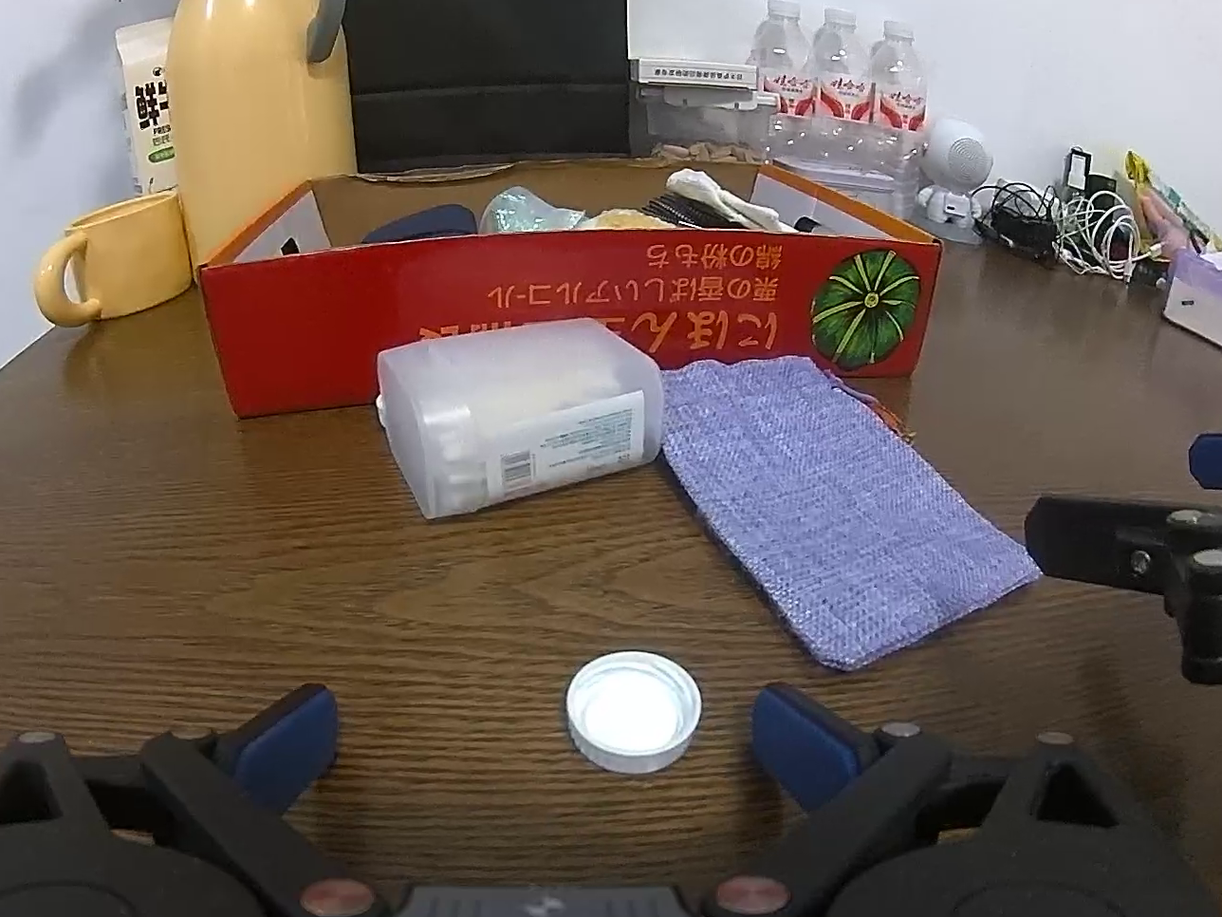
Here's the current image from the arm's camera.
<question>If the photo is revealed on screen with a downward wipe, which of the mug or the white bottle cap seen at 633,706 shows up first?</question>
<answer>The mug</answer>
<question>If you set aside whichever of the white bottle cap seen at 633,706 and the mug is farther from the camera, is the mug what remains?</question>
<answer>No</answer>
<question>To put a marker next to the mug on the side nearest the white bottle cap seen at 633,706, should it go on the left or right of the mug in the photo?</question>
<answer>Right</answer>
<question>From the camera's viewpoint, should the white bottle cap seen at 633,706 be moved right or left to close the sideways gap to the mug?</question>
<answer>Left</answer>
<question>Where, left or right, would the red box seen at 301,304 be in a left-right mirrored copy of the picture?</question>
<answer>Right</answer>
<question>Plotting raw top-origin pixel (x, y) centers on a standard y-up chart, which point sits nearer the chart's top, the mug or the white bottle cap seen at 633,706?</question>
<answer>The white bottle cap</answer>
